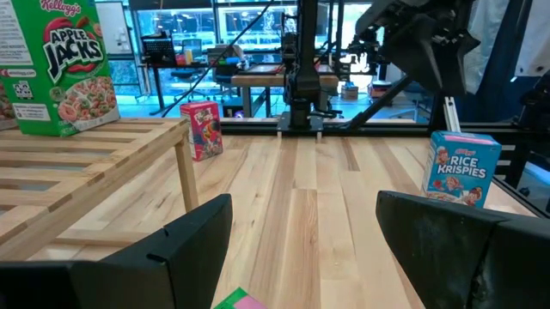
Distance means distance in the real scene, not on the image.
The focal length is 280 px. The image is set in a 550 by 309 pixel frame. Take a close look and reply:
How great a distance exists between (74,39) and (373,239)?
0.397 meters

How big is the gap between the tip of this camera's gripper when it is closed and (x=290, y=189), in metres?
0.397

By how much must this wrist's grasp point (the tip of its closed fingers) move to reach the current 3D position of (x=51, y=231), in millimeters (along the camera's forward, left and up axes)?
(36, 130, -20)

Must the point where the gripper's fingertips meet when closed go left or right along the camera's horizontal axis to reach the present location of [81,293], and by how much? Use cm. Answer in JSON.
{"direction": "left", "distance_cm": 3.7}

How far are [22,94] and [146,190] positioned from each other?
0.300 m

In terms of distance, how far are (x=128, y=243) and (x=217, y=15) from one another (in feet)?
14.660

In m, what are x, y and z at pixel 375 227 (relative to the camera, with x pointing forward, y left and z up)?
(0.396, -0.139, -0.101)

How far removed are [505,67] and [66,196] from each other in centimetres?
427.9

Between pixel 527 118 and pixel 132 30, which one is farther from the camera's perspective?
pixel 132 30

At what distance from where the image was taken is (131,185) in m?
0.525

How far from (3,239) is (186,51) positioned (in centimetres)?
440.8

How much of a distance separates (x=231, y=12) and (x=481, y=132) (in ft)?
14.164

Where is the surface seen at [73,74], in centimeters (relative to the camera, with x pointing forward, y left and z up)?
(24.4, 18.1, 7.4)

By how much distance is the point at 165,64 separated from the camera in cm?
403.3

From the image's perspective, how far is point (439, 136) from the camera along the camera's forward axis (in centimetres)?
38.1

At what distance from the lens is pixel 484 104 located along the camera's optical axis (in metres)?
3.484

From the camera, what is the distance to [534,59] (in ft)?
9.271

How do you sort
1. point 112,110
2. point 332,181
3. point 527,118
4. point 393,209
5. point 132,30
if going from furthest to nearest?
1. point 132,30
2. point 527,118
3. point 332,181
4. point 112,110
5. point 393,209

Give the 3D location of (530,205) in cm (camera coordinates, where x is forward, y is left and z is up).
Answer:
(44.2, -40.7, -7.7)

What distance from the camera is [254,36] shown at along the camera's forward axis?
167.35 inches

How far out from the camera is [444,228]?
2.71 inches

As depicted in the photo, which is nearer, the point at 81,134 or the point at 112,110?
the point at 81,134

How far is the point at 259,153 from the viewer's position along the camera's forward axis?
66.8cm

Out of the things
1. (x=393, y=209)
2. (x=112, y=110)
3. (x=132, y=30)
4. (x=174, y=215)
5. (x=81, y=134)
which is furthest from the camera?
(x=132, y=30)

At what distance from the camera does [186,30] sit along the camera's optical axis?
416.3 centimetres

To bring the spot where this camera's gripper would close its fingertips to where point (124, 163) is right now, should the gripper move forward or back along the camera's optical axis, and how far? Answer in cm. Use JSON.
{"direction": "forward", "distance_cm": 9.3}

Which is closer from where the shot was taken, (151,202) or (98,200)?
(98,200)
